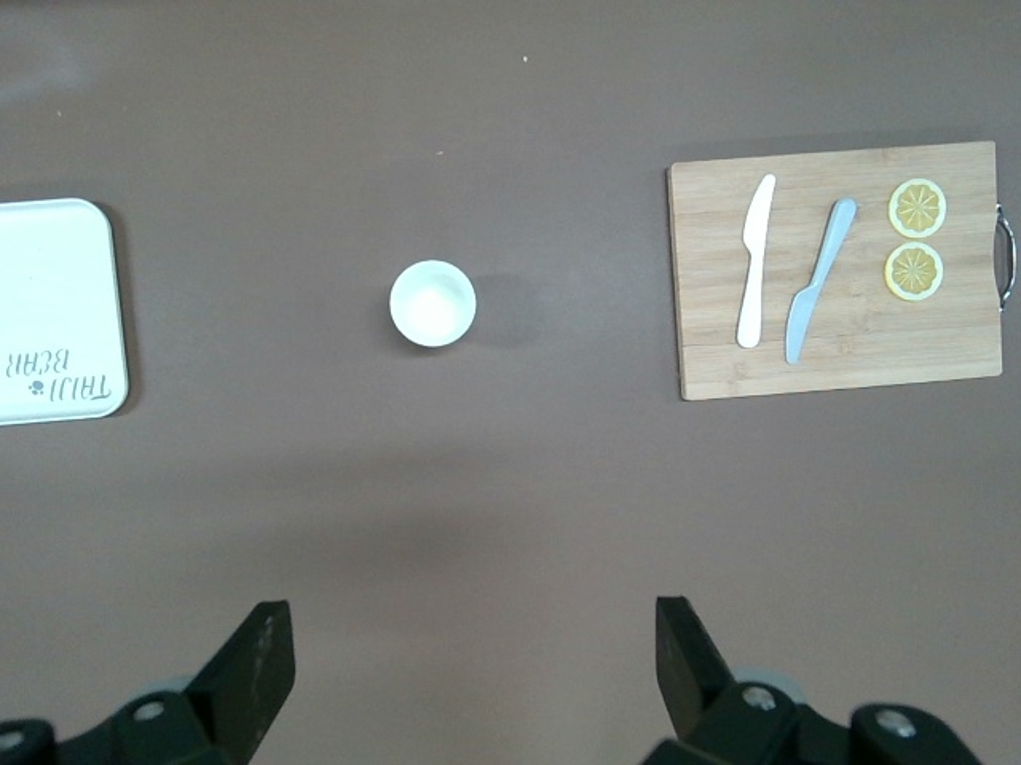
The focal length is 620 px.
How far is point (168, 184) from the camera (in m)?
0.617
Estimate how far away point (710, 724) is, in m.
0.100
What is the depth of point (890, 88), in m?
0.621
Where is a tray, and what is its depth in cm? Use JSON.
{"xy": [56, 311], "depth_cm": 61.9}
